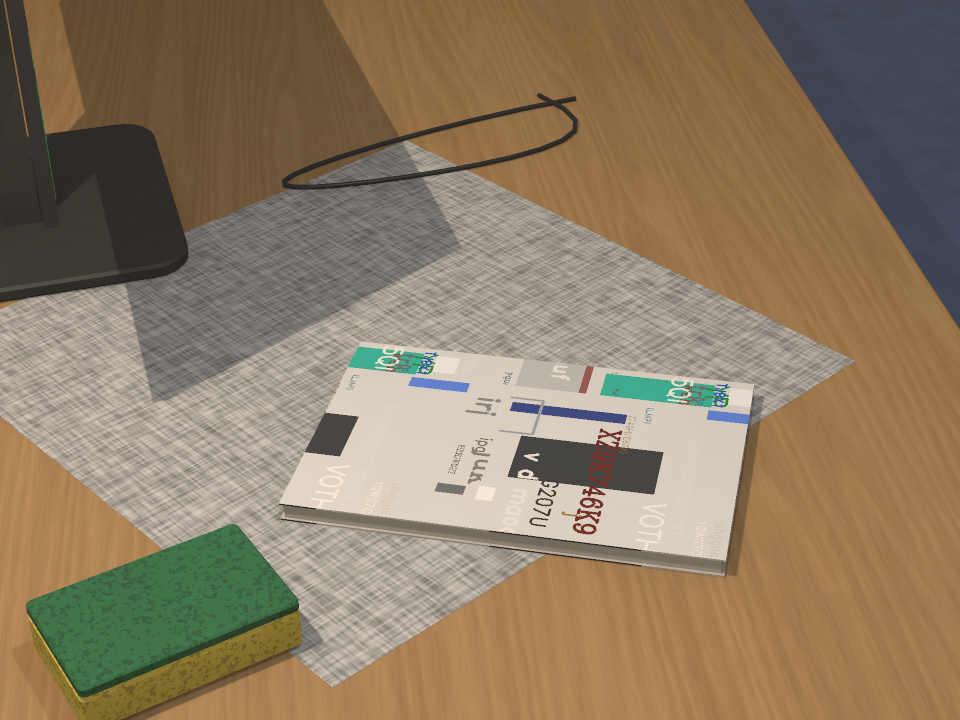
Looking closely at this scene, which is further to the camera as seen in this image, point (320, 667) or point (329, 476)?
point (329, 476)

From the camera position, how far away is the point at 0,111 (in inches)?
45.21

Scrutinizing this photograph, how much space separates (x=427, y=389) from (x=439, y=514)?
11.6cm

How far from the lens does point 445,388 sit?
1.022 meters

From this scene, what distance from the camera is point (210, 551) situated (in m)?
0.877

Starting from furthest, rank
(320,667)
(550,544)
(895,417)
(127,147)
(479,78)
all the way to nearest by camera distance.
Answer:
(479,78)
(127,147)
(895,417)
(550,544)
(320,667)

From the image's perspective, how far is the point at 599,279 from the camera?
114.3cm

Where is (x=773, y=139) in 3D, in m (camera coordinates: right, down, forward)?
(0.217, -0.163, 1.306)

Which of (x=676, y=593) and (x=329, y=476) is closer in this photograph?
(x=676, y=593)

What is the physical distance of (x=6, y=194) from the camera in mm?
1180

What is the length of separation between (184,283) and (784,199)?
16.38 inches

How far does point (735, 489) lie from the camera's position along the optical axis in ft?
3.082

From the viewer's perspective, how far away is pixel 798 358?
1.063 metres

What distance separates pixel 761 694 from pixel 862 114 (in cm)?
234.8

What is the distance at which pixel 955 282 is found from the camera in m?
2.576

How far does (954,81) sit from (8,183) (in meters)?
2.317

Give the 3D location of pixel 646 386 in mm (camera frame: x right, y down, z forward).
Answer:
(96, 15, 1021)
